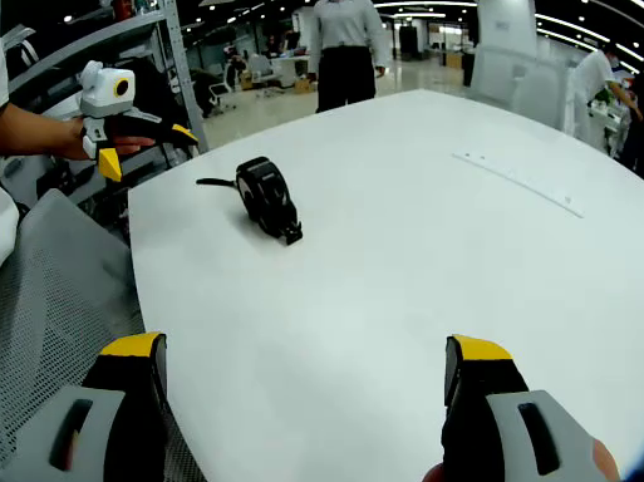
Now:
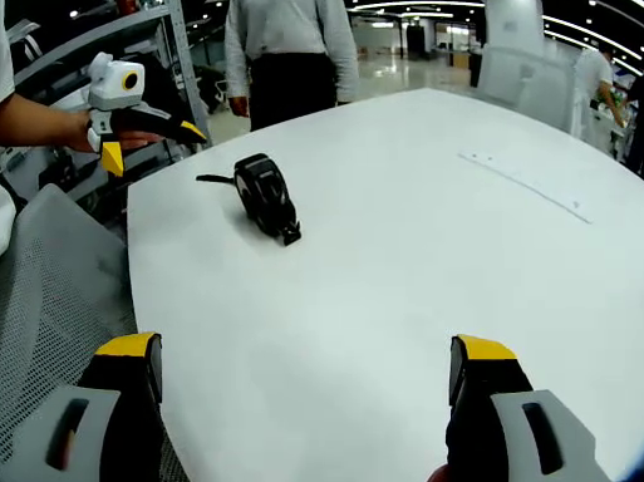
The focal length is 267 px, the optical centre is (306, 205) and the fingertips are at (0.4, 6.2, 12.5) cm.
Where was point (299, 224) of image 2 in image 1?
[300, 224]
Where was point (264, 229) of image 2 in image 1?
[266, 229]
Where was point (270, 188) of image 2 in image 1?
[272, 190]
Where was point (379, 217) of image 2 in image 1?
[378, 216]
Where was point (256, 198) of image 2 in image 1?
[258, 200]
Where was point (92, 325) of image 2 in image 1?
[98, 328]
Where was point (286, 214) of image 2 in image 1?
[288, 214]
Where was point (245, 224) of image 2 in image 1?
[247, 225]
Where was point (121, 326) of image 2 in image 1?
[127, 327]
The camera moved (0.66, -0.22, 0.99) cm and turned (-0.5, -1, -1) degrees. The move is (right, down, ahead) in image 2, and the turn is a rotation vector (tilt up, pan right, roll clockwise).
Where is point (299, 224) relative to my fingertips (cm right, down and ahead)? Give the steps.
Match in image 1: (300, 224)
Lens distortion: small
Without the rotation = (300, 224) rotated by (0.5, 1, 1) degrees = (304, 222)
Disparity in x = 304 - 299 = 5 px, too small to triangulate
Estimated depth: about 32.3 cm
Right of the camera = (x - centre x) * depth / focal length = (299 - 306) * 32.3 / 267 = -0.8 cm
Down from the camera = (y - centre y) * depth / focal length = (224 - 205) * 32.3 / 267 = 2.3 cm
Offset = (right, down, depth) - fingertips = (-0.8, 2.3, 32.3) - (0.4, 6.2, 12.5) = (-1.2, -3.9, 19.8) cm
Between the fingers? no
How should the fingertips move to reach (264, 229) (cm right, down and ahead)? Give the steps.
Match in image 1: (266, 229)
Lens distortion: small
Without the rotation = (266, 229) rotated by (0.5, 1, 1) degrees = (270, 226)
Disparity in x = 270 - 264 = 6 px, too small to triangulate
Estimated depth: about 32.9 cm
Right of the camera = (x - centre x) * depth / focal length = (264 - 306) * 32.9 / 267 = -5.2 cm
Down from the camera = (y - centre y) * depth / focal length = (229 - 205) * 32.9 / 267 = 3.0 cm
Offset = (right, down, depth) - fingertips = (-5.2, 3.0, 32.9) - (0.4, 6.2, 12.5) = (-5.6, -3.2, 20.4) cm
Between the fingers? no
